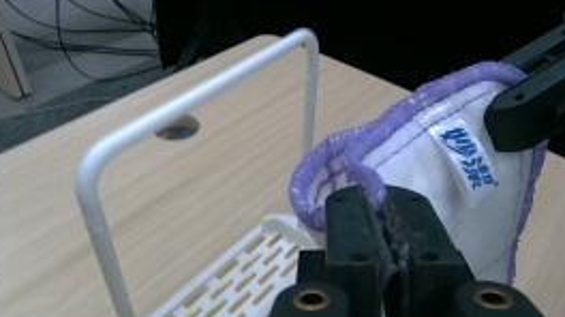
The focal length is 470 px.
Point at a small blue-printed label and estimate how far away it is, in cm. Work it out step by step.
Pixel: (454, 136)
Edge pixels: (446, 121), (486, 194)
Apparent size = sqrt((486 - 446)^2 + (194 - 121)^2) = 83 px
Real size ≈ 2.6 cm
Distance from the camera = focal length * real size / apparent size = 470 * 2.6 / 83 = 14.7 cm
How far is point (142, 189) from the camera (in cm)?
41.9
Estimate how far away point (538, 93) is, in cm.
14.3
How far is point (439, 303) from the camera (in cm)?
7.1
